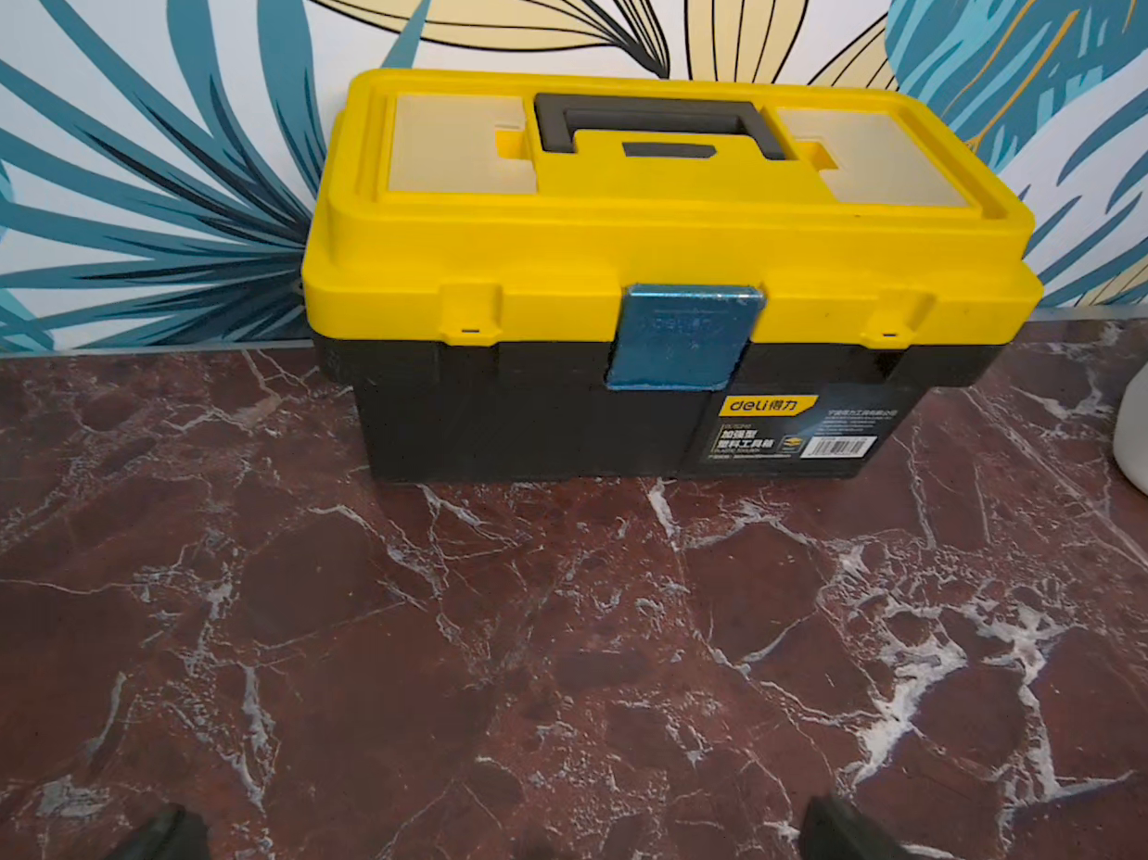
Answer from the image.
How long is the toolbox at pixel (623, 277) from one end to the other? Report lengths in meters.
Roughly 0.346 m.

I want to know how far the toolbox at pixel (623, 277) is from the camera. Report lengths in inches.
Roughly 11.2 in.

